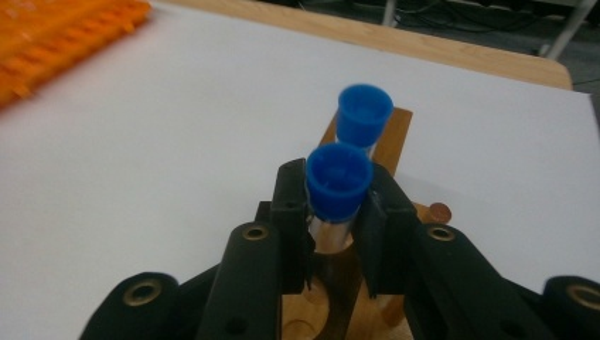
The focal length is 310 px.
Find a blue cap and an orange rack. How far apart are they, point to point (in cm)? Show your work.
Blue cap: at (338, 163), depth: about 8.2 cm
Orange rack: at (55, 31), depth: about 30.1 cm
Offset in the image plane: about 28.4 cm
Depth offset = 30.1 - 8.2 = 21.9 cm
Distance = sqrt(offset in the image plane^2 + depth offset^2) = sqrt(28.4^2 + 21.9^2) = 35.9 cm
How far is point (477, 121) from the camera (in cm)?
26.6
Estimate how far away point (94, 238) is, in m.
0.202
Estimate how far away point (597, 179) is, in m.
0.224
